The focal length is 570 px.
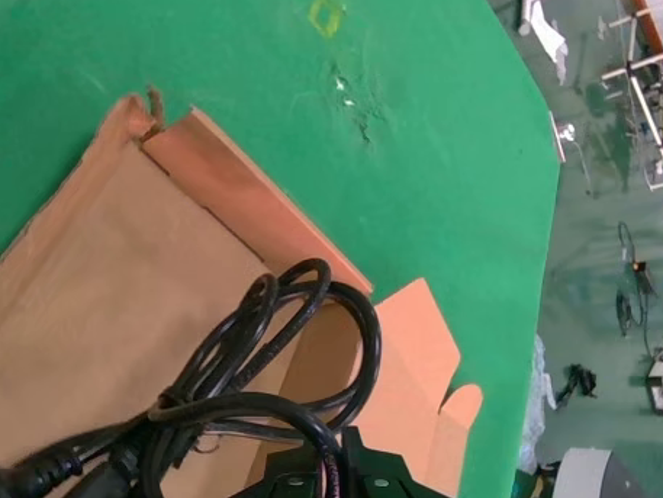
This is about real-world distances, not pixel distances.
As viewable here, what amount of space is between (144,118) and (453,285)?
0.365m

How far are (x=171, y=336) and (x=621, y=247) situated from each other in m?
3.780

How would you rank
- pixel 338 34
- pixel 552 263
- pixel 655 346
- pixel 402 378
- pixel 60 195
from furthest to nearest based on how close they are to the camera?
pixel 655 346 > pixel 552 263 > pixel 338 34 > pixel 402 378 > pixel 60 195

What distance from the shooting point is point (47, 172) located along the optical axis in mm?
288

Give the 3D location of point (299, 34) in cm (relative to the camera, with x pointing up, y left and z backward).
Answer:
(17.6, 2.6, -46.0)

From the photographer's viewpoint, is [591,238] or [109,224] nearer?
[109,224]

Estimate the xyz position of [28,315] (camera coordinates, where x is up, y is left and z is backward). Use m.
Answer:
(-0.033, 0.149, -0.270)

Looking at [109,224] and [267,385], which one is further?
[267,385]

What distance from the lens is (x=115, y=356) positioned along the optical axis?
0.301 m

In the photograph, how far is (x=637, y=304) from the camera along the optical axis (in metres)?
3.612

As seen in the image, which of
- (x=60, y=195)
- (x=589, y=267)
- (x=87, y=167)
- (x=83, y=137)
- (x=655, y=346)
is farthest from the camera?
(x=655, y=346)

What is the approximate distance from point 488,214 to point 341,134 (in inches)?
9.74

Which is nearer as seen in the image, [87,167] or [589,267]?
[87,167]

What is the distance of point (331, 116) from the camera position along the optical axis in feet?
1.553

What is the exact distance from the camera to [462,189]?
618 millimetres

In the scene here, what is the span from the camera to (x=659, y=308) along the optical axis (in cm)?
394.0

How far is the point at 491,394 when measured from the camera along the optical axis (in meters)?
0.586

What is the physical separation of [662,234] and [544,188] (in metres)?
4.110

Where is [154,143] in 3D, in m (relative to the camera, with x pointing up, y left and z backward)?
(0.061, 0.103, -0.322)

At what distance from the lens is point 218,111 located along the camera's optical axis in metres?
0.384

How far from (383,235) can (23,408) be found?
31.8cm

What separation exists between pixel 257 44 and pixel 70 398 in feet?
0.922

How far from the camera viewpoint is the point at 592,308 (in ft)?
10.067
